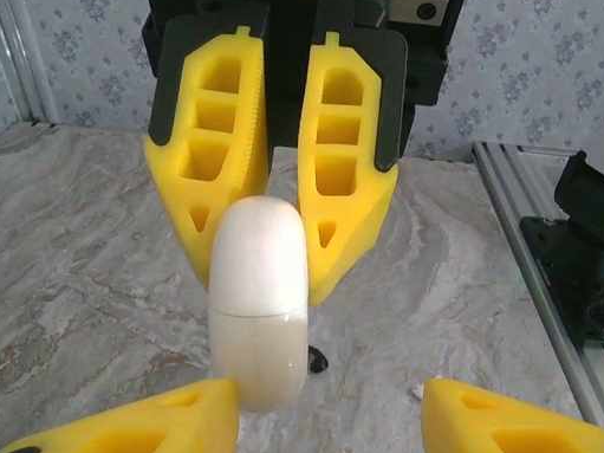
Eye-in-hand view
### How far from the camera would you say the spot at [43, 435] is? In millimetres, please. No need to be exact.
Around 67 mm.

### Compute the depth of the spot at [550, 440] in camera coordinates. In millimetres, please. No need to be exact.
Somewhere near 66 mm.

### The spot at [492, 175] — depth? In millimetres, please. No need to be exact.
It's 680 mm away.

### The spot at [226, 438] or the spot at [15, 248], farther from camera?
The spot at [15, 248] is deeper.

### Can you estimate how far the spot at [43, 435] is from the spot at [226, 438]? In millimetres, please. No need to be exact.
Around 31 mm.

### What is the Euclidean distance between the spot at [550, 440] and the spot at [60, 127]? In millimetres, please. No need to be exact.
My estimate is 793 mm.

### Report the depth value at the spot at [60, 127]. In millimetres, please. No need to be exact.
Close to 723 mm.

### How far from the camera would you say the spot at [375, 45] is? In millimetres, please. No need to be exact.
I'd estimate 122 mm.

